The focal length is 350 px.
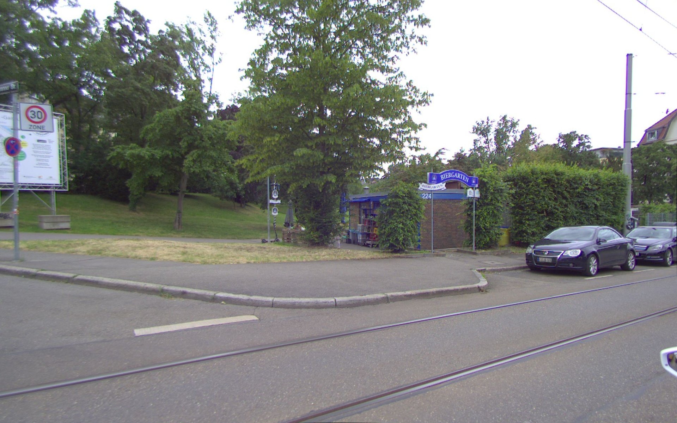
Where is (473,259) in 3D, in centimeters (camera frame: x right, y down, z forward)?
(437, 146, 1145)

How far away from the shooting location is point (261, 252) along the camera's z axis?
1059 cm

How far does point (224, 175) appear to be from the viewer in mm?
37798

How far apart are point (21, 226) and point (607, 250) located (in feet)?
75.2

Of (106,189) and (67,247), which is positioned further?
(106,189)

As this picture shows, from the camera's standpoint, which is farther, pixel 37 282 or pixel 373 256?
pixel 373 256

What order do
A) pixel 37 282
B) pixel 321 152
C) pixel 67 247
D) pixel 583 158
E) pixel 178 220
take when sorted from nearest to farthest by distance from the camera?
1. pixel 37 282
2. pixel 67 247
3. pixel 321 152
4. pixel 178 220
5. pixel 583 158

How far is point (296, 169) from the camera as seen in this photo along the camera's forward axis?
39.5ft

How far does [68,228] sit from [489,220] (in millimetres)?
19536

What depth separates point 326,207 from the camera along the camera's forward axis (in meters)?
12.9

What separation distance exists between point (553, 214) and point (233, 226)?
21.5 m

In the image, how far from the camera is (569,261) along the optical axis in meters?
9.70

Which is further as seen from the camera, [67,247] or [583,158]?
[583,158]

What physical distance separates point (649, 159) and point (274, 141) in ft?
188

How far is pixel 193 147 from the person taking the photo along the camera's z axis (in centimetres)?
2084

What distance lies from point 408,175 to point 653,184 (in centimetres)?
4361

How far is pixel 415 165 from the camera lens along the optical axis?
1128 inches

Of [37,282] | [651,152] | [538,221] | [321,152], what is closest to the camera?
[37,282]

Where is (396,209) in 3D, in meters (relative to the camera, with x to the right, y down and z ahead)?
(1.86, -0.16, 11.56)

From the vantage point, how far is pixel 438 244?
53.7 feet

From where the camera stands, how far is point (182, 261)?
825 centimetres

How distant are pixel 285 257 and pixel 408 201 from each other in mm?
4734

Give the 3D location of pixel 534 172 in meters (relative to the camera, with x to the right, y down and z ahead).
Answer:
(8.51, -1.74, 15.25)
